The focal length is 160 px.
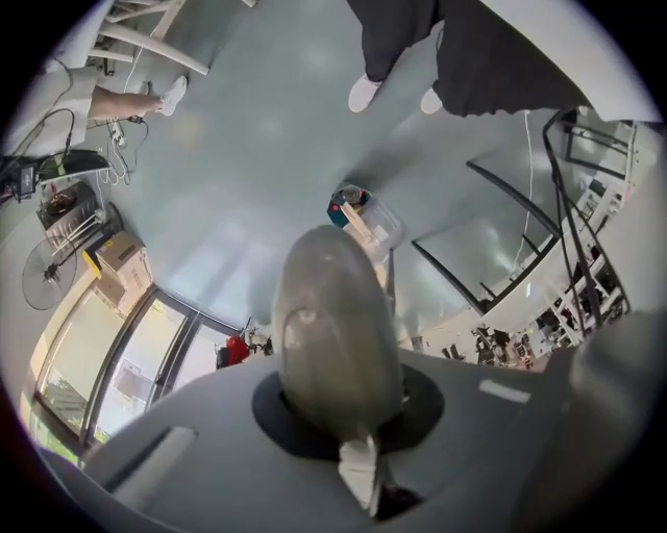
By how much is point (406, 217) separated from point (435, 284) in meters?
0.875

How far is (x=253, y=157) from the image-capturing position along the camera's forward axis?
73.9 cm

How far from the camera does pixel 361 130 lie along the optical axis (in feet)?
2.163

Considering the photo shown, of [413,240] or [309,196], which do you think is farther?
[413,240]

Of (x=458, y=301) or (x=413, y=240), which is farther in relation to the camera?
(x=458, y=301)

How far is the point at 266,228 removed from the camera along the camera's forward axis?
1.041 meters

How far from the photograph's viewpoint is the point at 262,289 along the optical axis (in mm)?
1482

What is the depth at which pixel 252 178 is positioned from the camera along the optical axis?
817mm

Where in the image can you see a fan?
[52, 276]

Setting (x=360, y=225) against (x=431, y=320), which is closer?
(x=360, y=225)

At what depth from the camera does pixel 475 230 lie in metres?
1.018

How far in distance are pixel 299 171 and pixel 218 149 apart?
532 millimetres

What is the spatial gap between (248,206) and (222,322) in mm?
2007

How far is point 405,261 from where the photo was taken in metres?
1.238

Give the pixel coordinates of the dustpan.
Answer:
[365,221]

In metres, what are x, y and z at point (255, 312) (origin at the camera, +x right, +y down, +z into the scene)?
(-0.981, 0.595, 1.781)

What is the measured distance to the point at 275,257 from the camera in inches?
47.76

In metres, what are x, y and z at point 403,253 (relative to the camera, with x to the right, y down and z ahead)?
(0.540, -0.090, 1.179)

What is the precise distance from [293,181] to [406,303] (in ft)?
5.226
